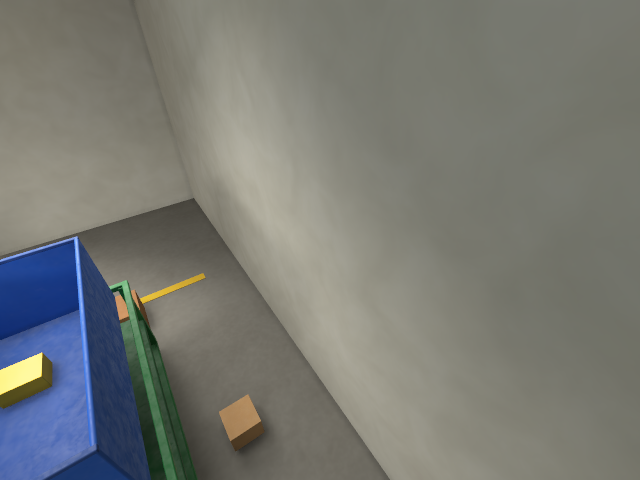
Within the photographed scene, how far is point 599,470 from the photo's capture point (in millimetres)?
759

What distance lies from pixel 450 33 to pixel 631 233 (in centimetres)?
52.2

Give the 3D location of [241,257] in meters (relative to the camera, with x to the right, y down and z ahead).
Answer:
(-0.853, 0.190, 3.447)

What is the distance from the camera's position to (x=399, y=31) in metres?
0.788

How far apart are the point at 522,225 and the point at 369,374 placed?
1.257m

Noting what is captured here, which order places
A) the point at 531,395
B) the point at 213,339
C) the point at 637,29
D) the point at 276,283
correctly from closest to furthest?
the point at 637,29
the point at 531,395
the point at 276,283
the point at 213,339

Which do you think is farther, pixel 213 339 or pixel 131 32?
pixel 131 32

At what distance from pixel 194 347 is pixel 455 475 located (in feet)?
7.325

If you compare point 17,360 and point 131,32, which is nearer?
point 17,360

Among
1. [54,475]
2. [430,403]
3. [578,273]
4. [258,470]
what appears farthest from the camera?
[258,470]

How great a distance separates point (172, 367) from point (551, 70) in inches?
117.83

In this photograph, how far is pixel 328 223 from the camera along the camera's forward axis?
146.9 centimetres

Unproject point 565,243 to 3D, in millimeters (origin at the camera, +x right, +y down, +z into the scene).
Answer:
(496, 7, 641)

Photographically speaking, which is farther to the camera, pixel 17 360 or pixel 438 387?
pixel 17 360

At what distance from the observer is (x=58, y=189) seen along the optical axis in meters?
3.861

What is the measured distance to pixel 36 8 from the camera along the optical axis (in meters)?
3.038

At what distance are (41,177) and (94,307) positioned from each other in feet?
10.620

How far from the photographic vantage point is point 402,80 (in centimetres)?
83.3

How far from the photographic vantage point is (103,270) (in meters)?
3.622

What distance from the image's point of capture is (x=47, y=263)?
178.1 cm

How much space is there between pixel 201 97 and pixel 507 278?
2.533m

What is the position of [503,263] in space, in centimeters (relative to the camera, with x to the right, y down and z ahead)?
(44.9, 5.8, 77.6)

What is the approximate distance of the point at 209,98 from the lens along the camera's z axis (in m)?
2.335
